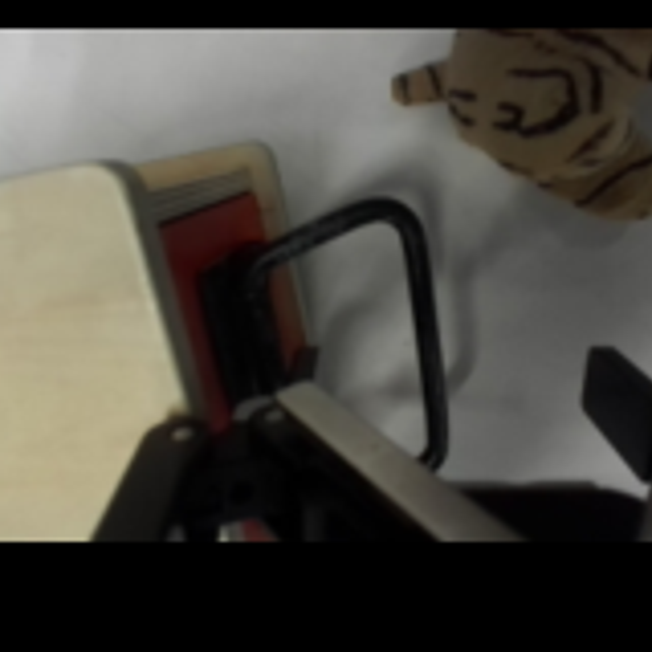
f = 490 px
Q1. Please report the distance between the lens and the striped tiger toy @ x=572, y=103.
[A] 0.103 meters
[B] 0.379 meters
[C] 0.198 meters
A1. [A]

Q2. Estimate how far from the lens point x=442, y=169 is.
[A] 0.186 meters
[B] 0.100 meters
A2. [A]

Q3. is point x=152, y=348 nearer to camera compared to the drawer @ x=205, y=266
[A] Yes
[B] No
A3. [A]

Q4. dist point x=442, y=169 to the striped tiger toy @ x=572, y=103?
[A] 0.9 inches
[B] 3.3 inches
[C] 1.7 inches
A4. [B]

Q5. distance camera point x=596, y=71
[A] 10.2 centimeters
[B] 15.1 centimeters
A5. [A]

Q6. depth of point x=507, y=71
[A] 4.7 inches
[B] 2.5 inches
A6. [A]

